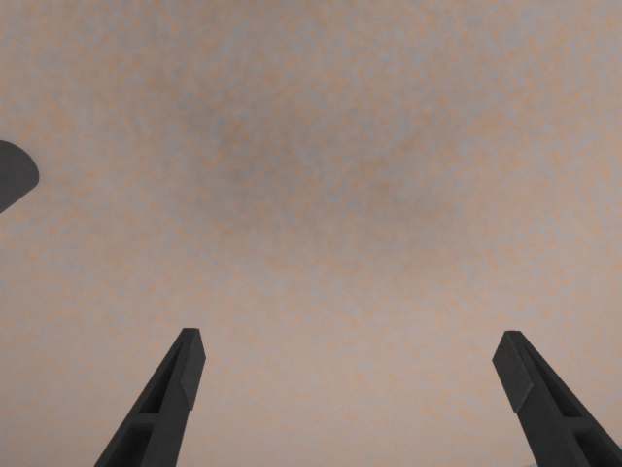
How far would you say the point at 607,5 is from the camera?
0.168 meters

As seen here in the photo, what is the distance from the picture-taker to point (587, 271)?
9.79 inches

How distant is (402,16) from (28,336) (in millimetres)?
361

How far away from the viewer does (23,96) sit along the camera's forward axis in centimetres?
21.0

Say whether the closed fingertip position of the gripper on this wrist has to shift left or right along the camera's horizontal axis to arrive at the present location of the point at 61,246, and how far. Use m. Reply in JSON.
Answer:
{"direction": "left", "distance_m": 0.179}

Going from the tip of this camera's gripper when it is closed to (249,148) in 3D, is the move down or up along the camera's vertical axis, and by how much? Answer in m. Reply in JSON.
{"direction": "up", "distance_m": 0.079}

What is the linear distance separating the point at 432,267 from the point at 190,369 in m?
0.185

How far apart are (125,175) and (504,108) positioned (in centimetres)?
20.8

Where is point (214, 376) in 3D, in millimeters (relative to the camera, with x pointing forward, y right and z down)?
(342, -83, 122)

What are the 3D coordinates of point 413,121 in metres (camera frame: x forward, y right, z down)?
(0.202, 0.052, -0.057)

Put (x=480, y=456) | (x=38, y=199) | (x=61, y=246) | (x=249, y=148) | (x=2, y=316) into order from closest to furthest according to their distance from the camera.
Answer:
1. (x=249, y=148)
2. (x=38, y=199)
3. (x=61, y=246)
4. (x=2, y=316)
5. (x=480, y=456)

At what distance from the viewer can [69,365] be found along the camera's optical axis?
1.146ft

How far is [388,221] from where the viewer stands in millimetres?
238

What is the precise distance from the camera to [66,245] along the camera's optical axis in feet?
0.881

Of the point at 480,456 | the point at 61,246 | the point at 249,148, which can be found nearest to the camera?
the point at 249,148

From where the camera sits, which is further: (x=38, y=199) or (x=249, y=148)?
(x=38, y=199)

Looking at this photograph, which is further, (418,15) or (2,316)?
(2,316)

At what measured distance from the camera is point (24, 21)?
18.9 centimetres

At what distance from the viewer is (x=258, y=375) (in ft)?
1.105

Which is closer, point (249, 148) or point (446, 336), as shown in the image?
point (249, 148)

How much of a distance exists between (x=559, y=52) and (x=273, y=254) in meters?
0.184

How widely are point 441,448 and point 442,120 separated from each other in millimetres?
324

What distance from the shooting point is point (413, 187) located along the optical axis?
0.224 meters

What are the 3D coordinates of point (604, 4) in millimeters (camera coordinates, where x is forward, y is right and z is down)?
(168, 123, -96)

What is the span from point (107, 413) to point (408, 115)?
393mm

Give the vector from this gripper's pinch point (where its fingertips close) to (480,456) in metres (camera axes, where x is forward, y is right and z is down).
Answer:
(0.267, 0.152, 0.182)

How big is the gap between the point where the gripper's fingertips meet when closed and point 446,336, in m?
0.198
